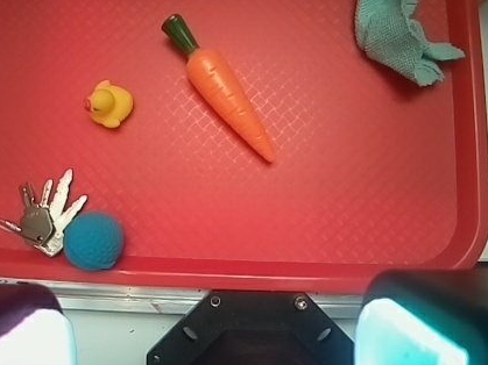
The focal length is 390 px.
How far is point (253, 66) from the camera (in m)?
0.30
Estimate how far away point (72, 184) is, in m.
0.29
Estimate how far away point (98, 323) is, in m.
0.29
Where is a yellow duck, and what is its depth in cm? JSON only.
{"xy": [110, 102], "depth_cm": 27.7}
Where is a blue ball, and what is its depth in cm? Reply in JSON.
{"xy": [94, 236], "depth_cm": 25.5}
